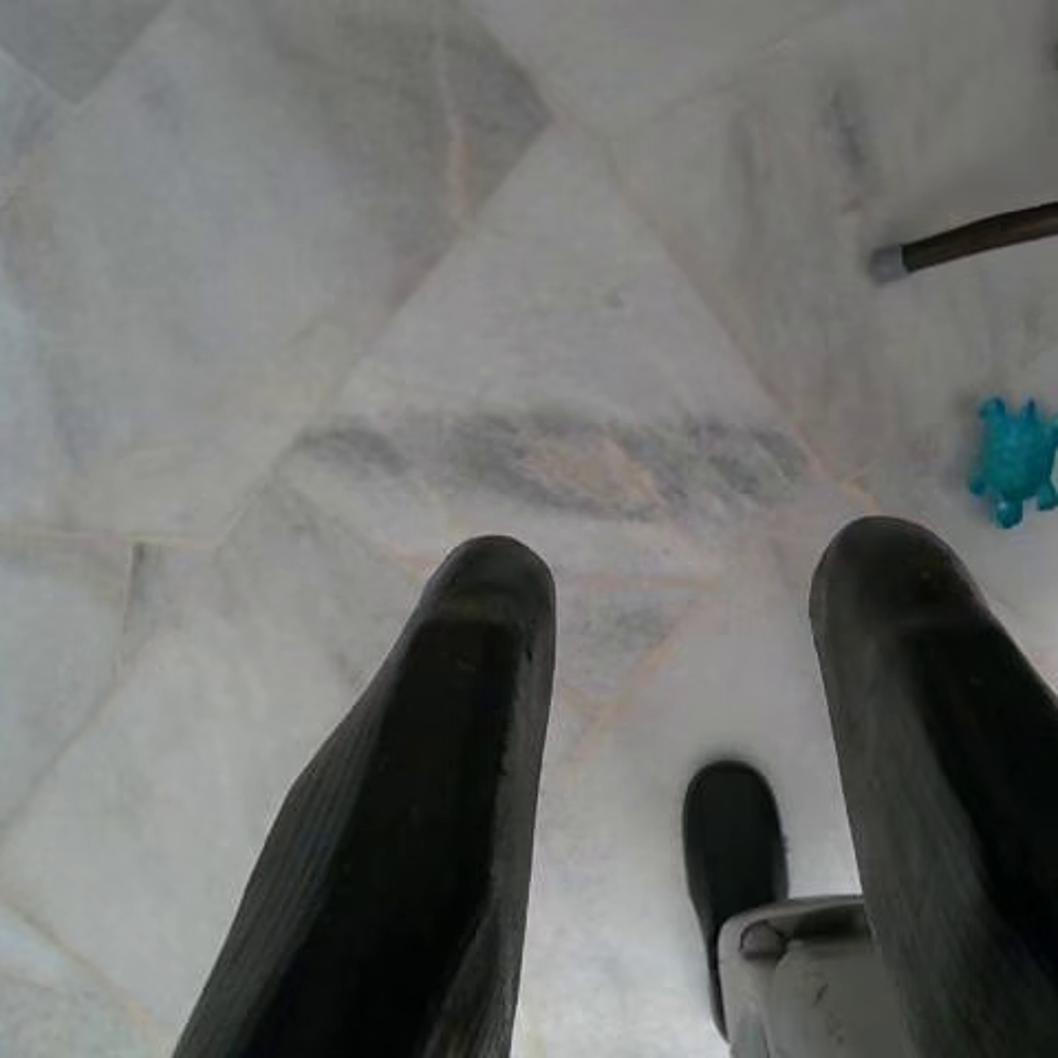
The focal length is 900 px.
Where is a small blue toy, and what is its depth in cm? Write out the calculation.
Pixel: (1021, 441)
Opposite edges: (1016, 522), (1031, 402)
Size in pixels = √((1031 - 1016)² + (522 - 402)²) = 121 px
Real size ≈ 8.6 cm
Depth = focal length · real size / size in pixels = 900 · 8.6 / 121 = 64.0 cm
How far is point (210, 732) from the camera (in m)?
0.672
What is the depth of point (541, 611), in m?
0.089
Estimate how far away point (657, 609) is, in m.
0.655
